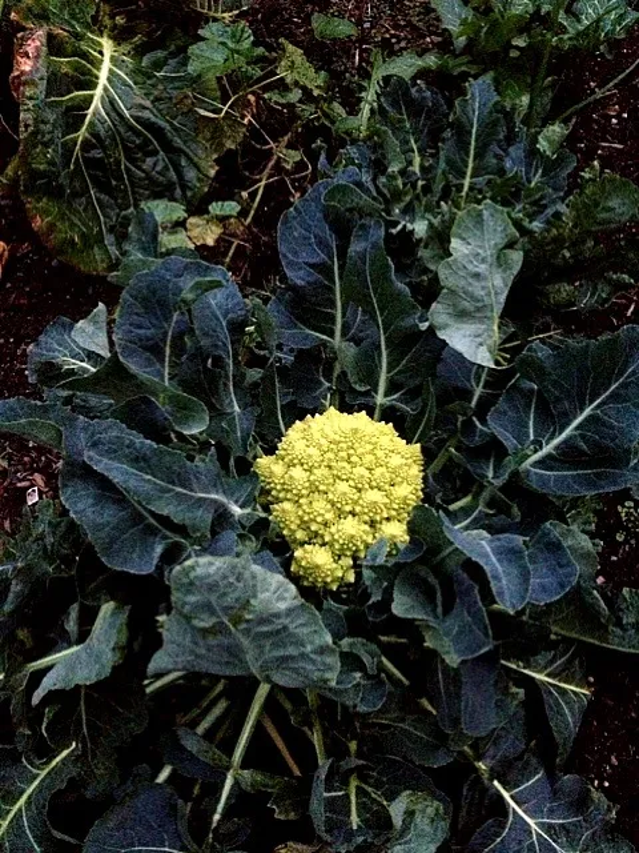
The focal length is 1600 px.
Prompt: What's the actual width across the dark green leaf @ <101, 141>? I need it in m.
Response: approximately 0.240 metres

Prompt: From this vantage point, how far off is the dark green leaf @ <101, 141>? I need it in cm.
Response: approximately 165.7 centimetres

